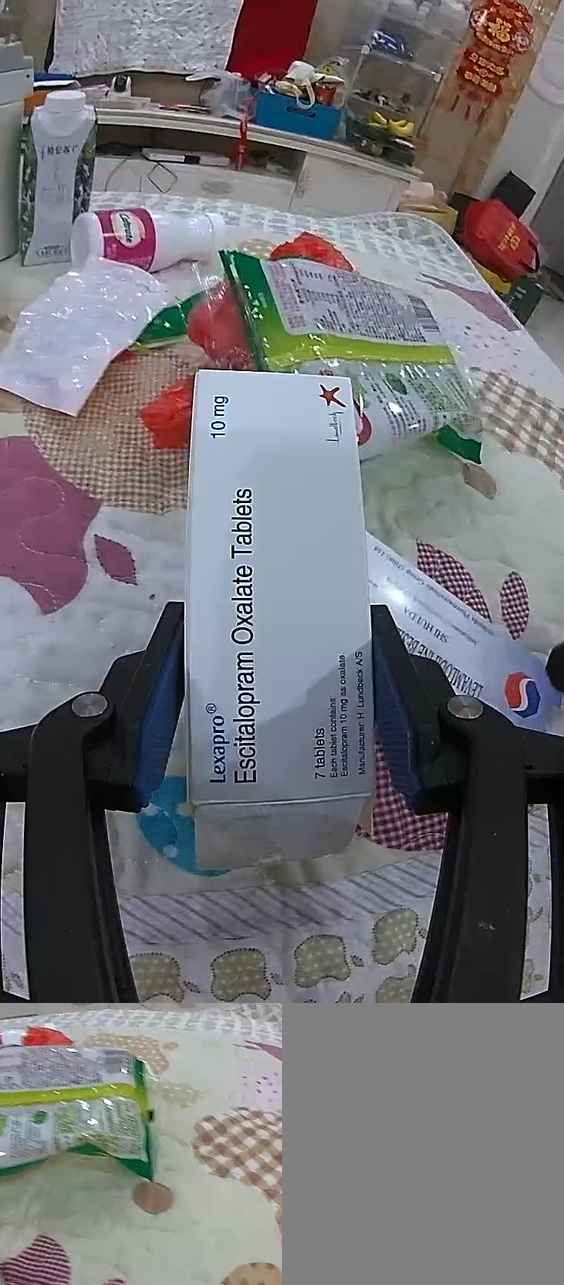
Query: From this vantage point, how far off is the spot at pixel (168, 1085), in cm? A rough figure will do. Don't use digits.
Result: Thirty-two centimetres.
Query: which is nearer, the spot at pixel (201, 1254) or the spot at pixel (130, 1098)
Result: The spot at pixel (201, 1254).
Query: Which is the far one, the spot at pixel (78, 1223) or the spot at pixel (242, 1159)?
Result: The spot at pixel (242, 1159).
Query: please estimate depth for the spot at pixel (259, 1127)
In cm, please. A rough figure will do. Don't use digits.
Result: Twenty-six centimetres.
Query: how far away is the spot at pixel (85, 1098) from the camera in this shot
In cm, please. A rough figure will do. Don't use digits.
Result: Twenty-one centimetres.
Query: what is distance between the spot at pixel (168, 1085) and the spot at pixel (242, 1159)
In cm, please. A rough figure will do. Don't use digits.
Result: Eleven centimetres.
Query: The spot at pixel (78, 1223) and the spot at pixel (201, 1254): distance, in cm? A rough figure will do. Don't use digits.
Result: Seven centimetres.
